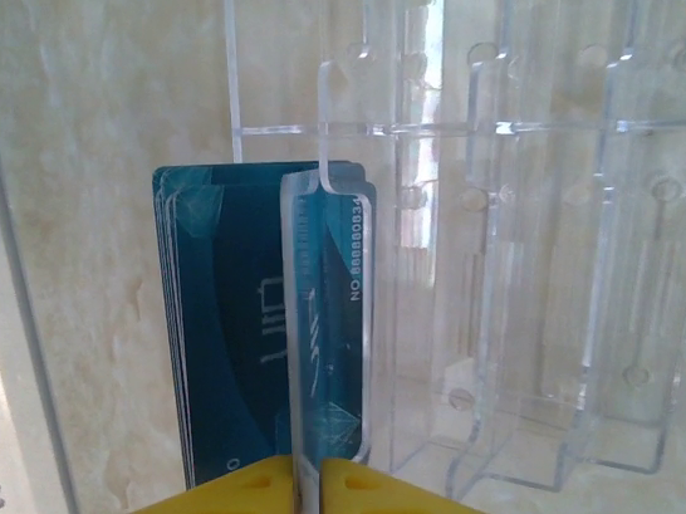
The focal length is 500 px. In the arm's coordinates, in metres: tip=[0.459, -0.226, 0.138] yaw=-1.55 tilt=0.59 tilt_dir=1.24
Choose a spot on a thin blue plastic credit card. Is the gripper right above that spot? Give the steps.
Thin blue plastic credit card: at (302, 323)
Where the gripper would land: (472, 323)
Offset right in the image ≈ -0.014 m
Offset up in the image ≈ 0.024 m
Image right, in the arm's axes = (cos(yaw), sin(yaw)) = (cos(-1.55), sin(-1.55)) = (0.021, -1.000)
Image up, in the arm's axes = (-sin(yaw), cos(yaw)) = (1.000, 0.021)
Move = offset right × image right + offset up × image up = -0.014 × (0.021, -1.000) + 0.024 × (1.000, 0.021) = (0.024, 0.015) m
Target = tip + move = (0.459, -0.226) + (0.024, 0.015) = (0.483, -0.211) m
Length of the move = √(0.024² + 0.015²) = 0.028 m
Lined up (within 0.02 m)? 0.028 ≥ 0.02, so no
